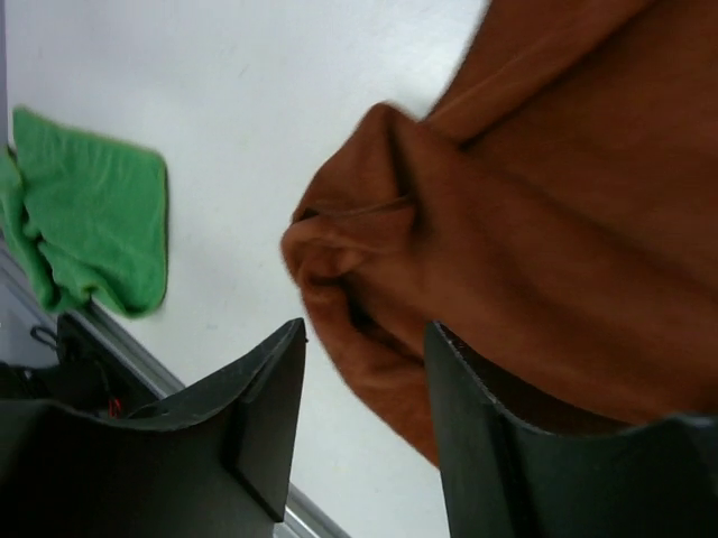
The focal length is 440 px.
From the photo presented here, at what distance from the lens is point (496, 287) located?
22.3 centimetres

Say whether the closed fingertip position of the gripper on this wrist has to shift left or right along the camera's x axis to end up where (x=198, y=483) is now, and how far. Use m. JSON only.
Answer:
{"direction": "left", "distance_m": 0.021}

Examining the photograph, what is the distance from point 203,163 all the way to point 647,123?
0.299 m

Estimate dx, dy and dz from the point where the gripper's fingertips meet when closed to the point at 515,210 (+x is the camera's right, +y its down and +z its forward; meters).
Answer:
(0.075, -0.051, 0.071)

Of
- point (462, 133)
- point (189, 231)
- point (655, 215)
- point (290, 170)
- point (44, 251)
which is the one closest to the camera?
point (655, 215)

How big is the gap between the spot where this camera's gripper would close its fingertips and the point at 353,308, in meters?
0.118

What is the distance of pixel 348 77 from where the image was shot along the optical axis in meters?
0.264

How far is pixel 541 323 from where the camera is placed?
0.220 meters

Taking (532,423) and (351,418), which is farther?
(351,418)

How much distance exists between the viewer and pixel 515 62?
191 mm

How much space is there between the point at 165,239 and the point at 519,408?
38.2 centimetres

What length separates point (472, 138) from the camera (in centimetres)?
22.4

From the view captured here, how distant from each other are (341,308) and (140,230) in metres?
0.247

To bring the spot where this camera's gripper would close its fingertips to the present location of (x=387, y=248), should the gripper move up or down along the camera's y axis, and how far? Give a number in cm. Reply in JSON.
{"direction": "up", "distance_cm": 3.2}

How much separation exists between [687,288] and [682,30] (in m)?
0.106

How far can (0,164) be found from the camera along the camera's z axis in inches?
18.63

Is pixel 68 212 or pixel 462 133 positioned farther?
pixel 68 212

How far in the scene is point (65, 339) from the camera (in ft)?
1.718

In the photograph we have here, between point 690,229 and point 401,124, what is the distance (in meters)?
0.138

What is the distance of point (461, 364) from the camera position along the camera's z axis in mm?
101

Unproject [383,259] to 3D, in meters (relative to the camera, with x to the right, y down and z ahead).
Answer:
(0.008, -0.009, 0.245)

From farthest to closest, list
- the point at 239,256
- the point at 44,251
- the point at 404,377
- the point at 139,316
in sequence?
the point at 44,251, the point at 139,316, the point at 239,256, the point at 404,377

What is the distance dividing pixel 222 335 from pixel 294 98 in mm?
205

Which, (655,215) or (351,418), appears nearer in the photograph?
(655,215)

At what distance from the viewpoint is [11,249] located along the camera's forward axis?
1.605 ft

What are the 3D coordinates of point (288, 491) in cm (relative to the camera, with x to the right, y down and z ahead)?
(-6.7, 18.2, 37.0)

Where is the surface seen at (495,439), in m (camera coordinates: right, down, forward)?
(0.020, 0.025, 0.067)
